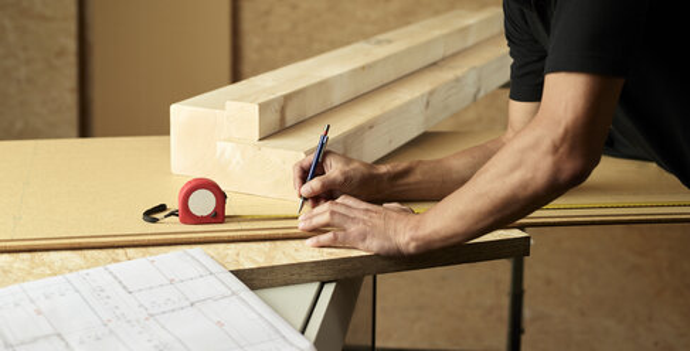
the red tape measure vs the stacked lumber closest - the red tape measure
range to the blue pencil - 6 ft
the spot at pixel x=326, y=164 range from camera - 6 ft
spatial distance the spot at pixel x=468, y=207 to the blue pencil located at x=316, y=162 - 1 ft
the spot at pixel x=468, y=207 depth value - 5 ft
